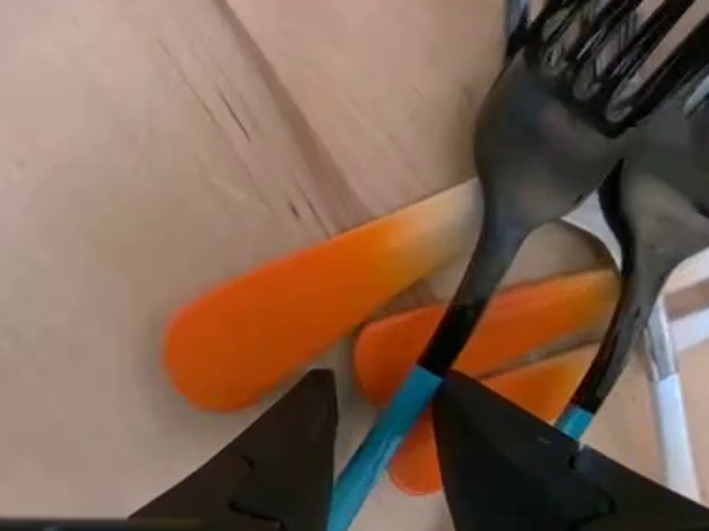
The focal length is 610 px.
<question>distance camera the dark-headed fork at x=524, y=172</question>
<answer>The dark-headed fork at x=524, y=172 appears at a camera distance of 9.7 centimeters.</answer>
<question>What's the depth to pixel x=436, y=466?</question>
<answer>Seen from the camera, pixel x=436, y=466 lies at a depth of 10.6 centimeters.</answer>
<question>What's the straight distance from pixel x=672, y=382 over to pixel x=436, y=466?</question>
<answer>Pixel x=672, y=382 and pixel x=436, y=466 are 4.9 centimeters apart.</answer>
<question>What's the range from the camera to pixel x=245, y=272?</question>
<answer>Pixel x=245, y=272 sits 9.9 centimeters from the camera.</answer>
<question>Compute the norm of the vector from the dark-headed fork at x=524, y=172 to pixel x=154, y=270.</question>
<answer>Pixel x=154, y=270 lies at a distance from the dark-headed fork at x=524, y=172 of about 6.1 centimeters.</answer>
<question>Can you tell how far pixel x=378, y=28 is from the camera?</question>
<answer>The picture puts pixel x=378, y=28 at a depth of 9.7 centimeters.</answer>
